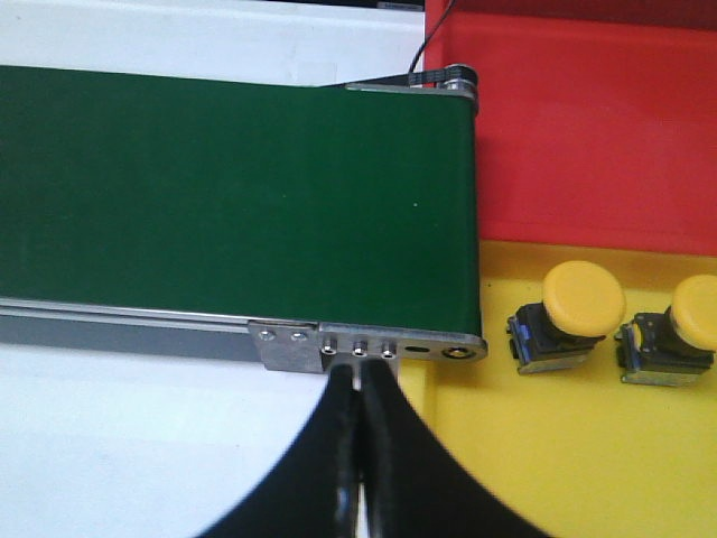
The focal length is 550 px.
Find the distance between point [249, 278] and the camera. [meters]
Its depth is about 0.271 m.

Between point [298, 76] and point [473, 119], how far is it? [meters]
0.167 m or so.

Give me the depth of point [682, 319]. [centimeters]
Estimated at 25.8 cm.

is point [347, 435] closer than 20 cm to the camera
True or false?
true

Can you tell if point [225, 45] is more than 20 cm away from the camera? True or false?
true

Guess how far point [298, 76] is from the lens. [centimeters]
I'd say 43.3 cm.

